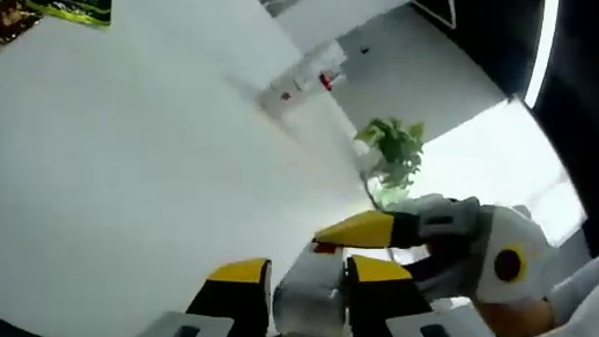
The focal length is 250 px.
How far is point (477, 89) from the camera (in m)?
2.465
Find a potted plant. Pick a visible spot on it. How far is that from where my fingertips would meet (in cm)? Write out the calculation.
Where the fingertips would meet: pixel (307, 241), depth: about 12.4 cm
Potted plant: pixel (398, 144), depth: about 113.6 cm
Forward = object depth - fingertip depth = 113.6 - 12.4 = 101.2 cm
Right of the fingertips: about 42.0 cm
Down from the fingertips: about -6.5 cm
Straight-line distance = sqrt(forward^2 + right^2 + down^2) = sqrt(101.2^2 + 42.0^2 + (-6.5)^2) = 109.8 cm
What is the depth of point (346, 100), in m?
3.255
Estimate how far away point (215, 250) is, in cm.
20.4
